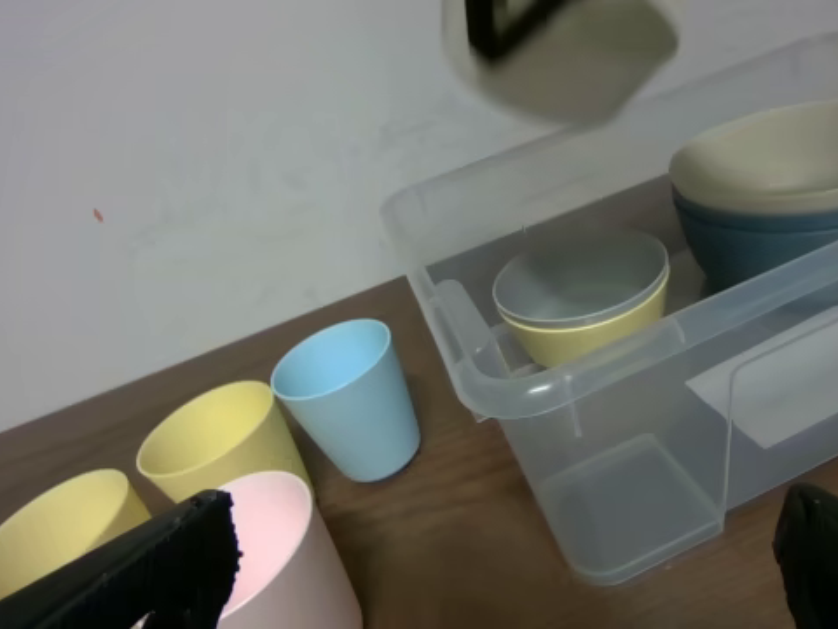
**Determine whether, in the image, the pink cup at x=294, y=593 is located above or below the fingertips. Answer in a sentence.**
The pink cup at x=294, y=593 appears below the fingertips in the image.

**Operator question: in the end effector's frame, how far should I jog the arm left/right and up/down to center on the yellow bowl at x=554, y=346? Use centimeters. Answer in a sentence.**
The in-plane displacement from the gripper axis to the yellow bowl at x=554, y=346 amounts to 3.7 centimeters right and 10.3 centimeters down.

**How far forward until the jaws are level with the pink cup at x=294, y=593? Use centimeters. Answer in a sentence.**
Projected onto the approach axis, the distance from the fingertips to the pink cup at x=294, y=593 comes to 7.9 centimeters.

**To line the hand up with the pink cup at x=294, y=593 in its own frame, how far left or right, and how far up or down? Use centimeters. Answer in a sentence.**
The in-plane displacement from the gripper axis to the pink cup at x=294, y=593 amounts to 7.8 centimeters left and 12.2 centimeters down.

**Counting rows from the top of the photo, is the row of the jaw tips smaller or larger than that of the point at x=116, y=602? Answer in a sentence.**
The row number is smaller for the jaw tips.

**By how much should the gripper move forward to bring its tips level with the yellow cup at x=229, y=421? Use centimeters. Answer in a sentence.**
The yellow cup at x=229, y=421 lies ahead of the gripper tips, along the gripper axis, by 21.2 centimeters.

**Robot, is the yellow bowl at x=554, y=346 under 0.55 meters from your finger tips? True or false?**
true

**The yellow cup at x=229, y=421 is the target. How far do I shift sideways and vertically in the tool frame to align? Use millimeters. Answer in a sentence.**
The in-plane displacement from the gripper axis to the yellow cup at x=229, y=421 amounts to 163 millimeters left and 139 millimeters down.

